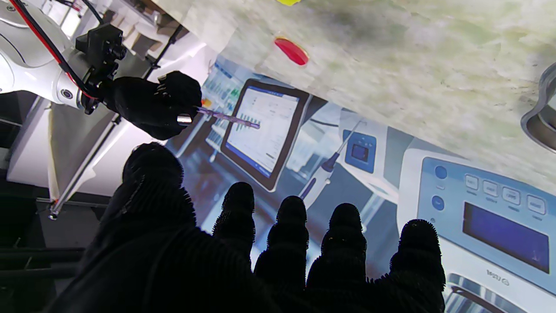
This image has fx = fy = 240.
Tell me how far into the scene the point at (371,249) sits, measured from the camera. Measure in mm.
595 millimetres.
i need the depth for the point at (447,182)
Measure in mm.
550 millimetres.
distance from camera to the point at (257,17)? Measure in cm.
42.3 centimetres.
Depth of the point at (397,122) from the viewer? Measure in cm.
54.6 centimetres.
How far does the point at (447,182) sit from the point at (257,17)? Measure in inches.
21.6 inches.
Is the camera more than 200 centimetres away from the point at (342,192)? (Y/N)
N.
